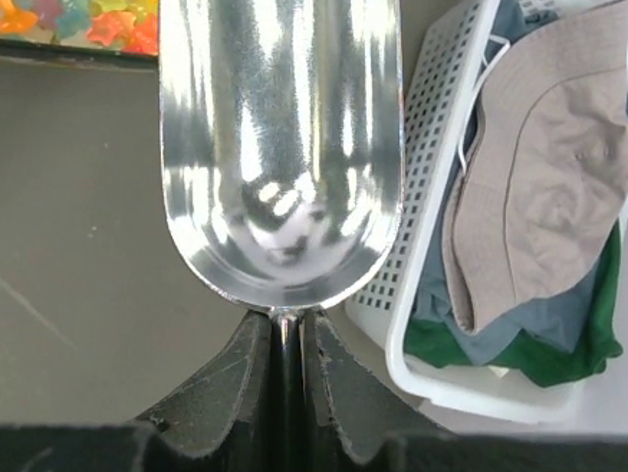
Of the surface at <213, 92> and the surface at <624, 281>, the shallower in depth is the surface at <213, 92>.
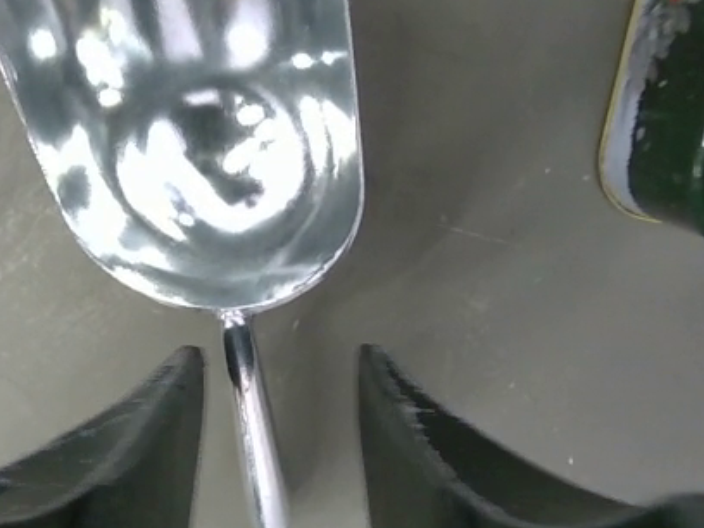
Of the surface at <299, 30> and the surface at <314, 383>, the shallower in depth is the surface at <299, 30>.
